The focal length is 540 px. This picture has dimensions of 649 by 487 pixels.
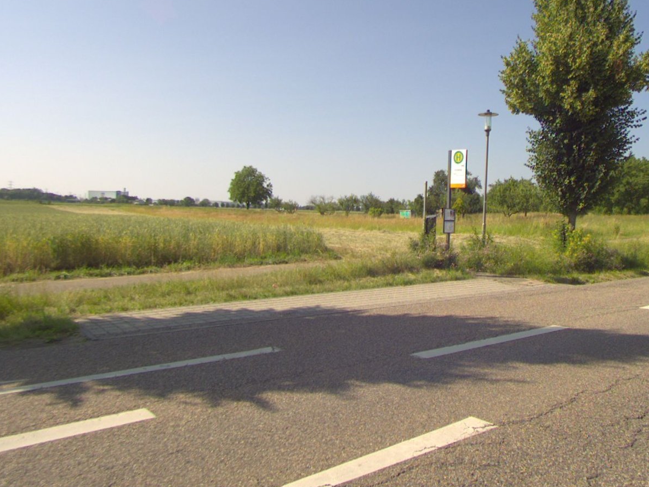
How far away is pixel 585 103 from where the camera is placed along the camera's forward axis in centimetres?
1639

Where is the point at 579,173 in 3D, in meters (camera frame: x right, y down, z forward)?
(8.63, -2.26, 17.69)

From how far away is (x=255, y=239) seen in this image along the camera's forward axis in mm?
18404

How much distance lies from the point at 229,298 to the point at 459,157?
7.49 m

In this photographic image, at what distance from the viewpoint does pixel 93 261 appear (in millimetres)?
14728

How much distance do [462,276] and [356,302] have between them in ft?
15.4

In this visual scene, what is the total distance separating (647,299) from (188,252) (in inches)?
471

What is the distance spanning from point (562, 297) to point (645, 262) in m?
11.1

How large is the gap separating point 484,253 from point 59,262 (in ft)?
37.8

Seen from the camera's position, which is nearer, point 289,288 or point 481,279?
point 289,288

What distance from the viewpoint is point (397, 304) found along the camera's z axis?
10.3 metres

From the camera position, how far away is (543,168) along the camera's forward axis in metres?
18.6

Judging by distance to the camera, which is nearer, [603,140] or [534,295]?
[534,295]

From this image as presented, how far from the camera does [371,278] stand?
13.1 metres

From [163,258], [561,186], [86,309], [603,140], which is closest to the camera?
[86,309]

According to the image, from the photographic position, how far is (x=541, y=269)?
1628 centimetres

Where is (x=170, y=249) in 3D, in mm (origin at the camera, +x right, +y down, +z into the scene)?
(-4343, 145, 15922)

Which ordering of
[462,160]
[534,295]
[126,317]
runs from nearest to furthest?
[126,317] → [534,295] → [462,160]

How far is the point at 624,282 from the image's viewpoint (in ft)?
46.8

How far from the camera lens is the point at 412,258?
14.6 m

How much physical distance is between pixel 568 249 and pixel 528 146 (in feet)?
12.8

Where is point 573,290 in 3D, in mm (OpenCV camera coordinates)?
(5756, 1061, 12220)

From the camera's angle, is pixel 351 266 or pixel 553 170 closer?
pixel 351 266
